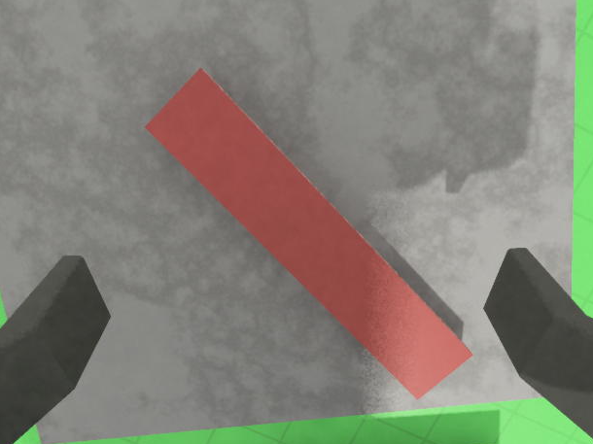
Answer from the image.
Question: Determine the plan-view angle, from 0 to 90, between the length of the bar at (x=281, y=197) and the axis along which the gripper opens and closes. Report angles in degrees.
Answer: 47 deg

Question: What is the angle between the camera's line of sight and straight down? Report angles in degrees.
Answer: 11 deg

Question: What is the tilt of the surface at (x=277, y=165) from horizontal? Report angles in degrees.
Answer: 0 deg

